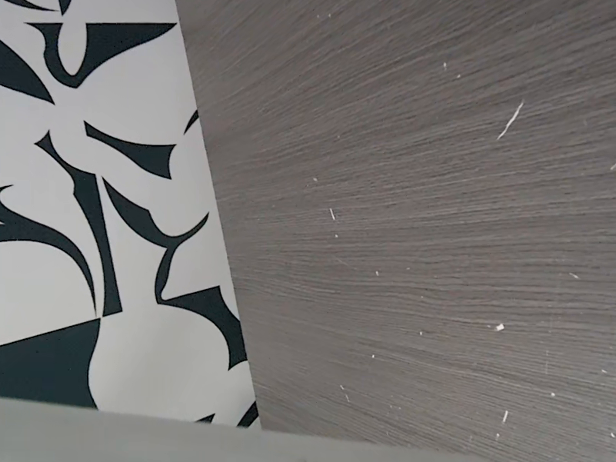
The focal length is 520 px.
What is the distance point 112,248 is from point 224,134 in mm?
200

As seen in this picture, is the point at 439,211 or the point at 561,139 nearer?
the point at 561,139

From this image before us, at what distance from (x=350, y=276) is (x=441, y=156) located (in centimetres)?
14.5

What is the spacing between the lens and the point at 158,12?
693mm

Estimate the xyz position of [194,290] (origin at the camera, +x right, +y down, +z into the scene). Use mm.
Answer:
(-155, 80, 706)

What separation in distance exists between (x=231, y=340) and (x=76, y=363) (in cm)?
20.2

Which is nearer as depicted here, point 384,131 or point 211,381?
point 384,131

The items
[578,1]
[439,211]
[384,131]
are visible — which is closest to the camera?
[578,1]

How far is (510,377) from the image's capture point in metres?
0.32

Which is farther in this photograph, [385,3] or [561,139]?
[385,3]

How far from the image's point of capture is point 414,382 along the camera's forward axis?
39.9 cm

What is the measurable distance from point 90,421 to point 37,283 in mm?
579

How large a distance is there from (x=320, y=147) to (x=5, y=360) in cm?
43.3

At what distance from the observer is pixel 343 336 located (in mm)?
472

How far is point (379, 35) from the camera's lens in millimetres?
366

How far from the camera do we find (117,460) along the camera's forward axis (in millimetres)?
92

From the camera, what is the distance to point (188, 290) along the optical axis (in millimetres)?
701

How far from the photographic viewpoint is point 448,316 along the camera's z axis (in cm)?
35.5

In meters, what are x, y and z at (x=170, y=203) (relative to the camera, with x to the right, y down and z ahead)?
(-0.182, -0.030, 0.693)

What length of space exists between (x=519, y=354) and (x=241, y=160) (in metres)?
0.36

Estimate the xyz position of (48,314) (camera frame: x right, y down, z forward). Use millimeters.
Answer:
(-307, 95, 611)

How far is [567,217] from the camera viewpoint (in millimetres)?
271

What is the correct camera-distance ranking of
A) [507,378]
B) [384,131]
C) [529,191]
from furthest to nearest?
[384,131] > [507,378] > [529,191]
